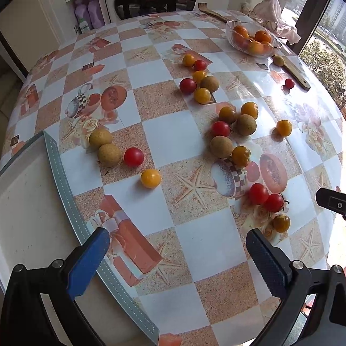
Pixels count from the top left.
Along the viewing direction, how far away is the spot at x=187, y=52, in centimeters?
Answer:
24.6 cm or so.
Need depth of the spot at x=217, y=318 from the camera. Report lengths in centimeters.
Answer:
Looks like 12.8 cm.
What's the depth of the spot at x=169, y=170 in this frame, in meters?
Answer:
It's roughly 0.181 m from the lens.
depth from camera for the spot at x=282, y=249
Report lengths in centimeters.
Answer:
About 15.0 cm.
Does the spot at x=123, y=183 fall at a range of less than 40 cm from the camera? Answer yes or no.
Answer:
yes
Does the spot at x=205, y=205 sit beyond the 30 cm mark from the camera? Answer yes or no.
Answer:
no
